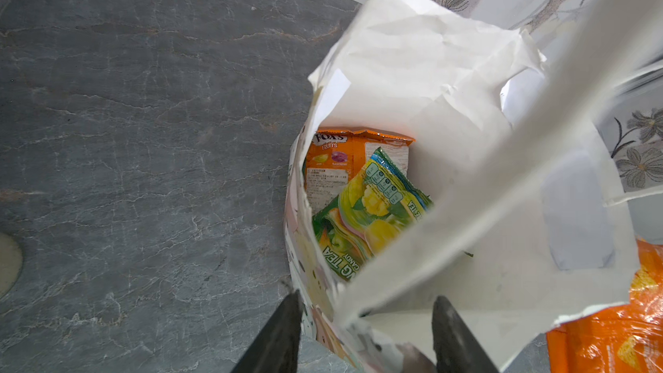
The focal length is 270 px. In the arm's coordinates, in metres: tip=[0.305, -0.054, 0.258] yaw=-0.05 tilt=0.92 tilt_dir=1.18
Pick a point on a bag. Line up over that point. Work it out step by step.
Bag: at (416, 71)
Spot straight below the gripper: (274, 282)
Offset right in the image ≈ 0.068 m
Offset up in the image ≈ 0.152 m
Image right, in the arm's axes = (cos(yaw), sin(yaw)) = (cos(-0.05), sin(-0.05)) = (0.999, -0.050)
Image up, in the arm's axes = (-sin(yaw), cos(yaw)) = (0.050, 0.999)
Move = offset right × image right + offset up × image up = 0.068 × (0.999, -0.050) + 0.152 × (0.050, 0.999) = (0.076, 0.148) m
Target = tip + move = (0.305, -0.054) + (0.076, 0.148) = (0.381, 0.094) m
Distance to move = √(0.076² + 0.148²) = 0.166 m
Lined up before moving (within 0.02 m)? 0.166 ≥ 0.02, so no
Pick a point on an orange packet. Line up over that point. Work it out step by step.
Orange packet: at (341, 149)
Spot straight below the gripper: (274, 282)
Offset right in the image ≈ 0.048 m
Offset up in the image ≈ 0.131 m
Image right, in the arm's axes = (cos(yaw), sin(yaw)) = (cos(-0.05), sin(-0.05)) = (0.999, -0.050)
Image up, in the arm's axes = (-sin(yaw), cos(yaw)) = (0.050, 0.999)
Move = offset right × image right + offset up × image up = 0.048 × (0.999, -0.050) + 0.131 × (0.050, 0.999) = (0.055, 0.128) m
Target = tip + move = (0.305, -0.054) + (0.055, 0.128) = (0.360, 0.074) m
Distance to move = √(0.055² + 0.128²) = 0.139 m
Lined up before moving (within 0.02 m)? 0.139 ≥ 0.02, so no
